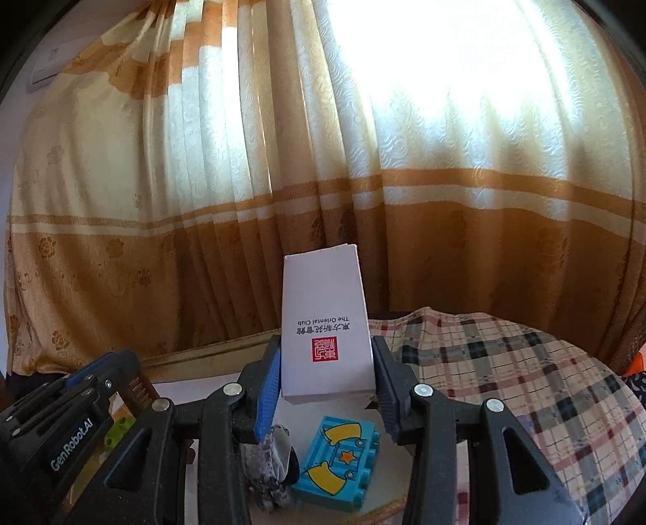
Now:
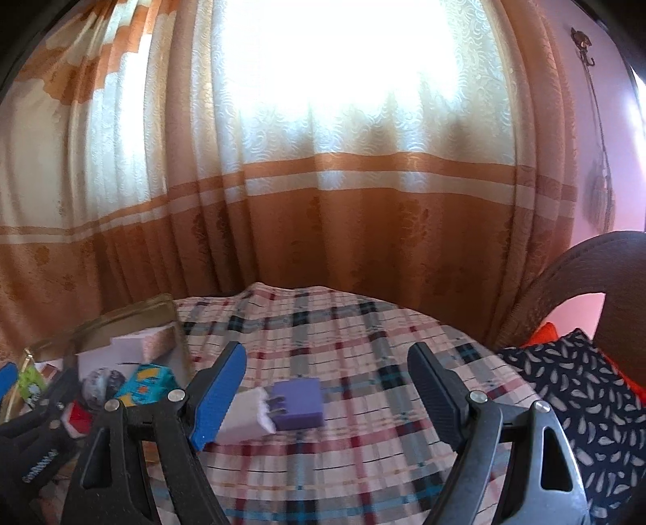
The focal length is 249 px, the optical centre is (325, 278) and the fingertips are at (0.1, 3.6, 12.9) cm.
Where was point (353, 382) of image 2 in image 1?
[540, 416]
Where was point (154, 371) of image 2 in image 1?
[352, 428]
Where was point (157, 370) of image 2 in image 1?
[357, 427]
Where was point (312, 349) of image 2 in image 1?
[498, 384]
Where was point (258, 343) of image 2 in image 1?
[444, 379]
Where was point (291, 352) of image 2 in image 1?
[480, 388]
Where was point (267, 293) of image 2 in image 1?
[435, 319]
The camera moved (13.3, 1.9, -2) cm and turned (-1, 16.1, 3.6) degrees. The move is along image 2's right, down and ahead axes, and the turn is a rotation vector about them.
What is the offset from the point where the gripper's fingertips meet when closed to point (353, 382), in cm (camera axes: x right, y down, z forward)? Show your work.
In image 1: (540, 416)
Lens distortion: too large to triangulate
Estimated depth ≈ 20.3 cm
Right of the camera ≈ 2.4 cm
Down from the camera ≈ 9.0 cm
Offset = (right, down, depth) − fingertips = (2.4, 9.0, 20.3) − (0.1, 3.6, 12.9) = (2.3, 5.4, 7.4) cm
Between the fingers? no
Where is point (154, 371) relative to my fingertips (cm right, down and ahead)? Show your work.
In image 1: (352, 428)
Lens distortion: too large to triangulate
Estimated depth ≈ 16.8 cm
Right of the camera ≈ -15.0 cm
Down from the camera ≈ 8.1 cm
Offset = (right, down, depth) − fingertips = (-15.0, 8.1, 16.8) − (0.1, 3.6, 12.9) = (-15.1, 4.5, 3.9) cm
Between the fingers? no
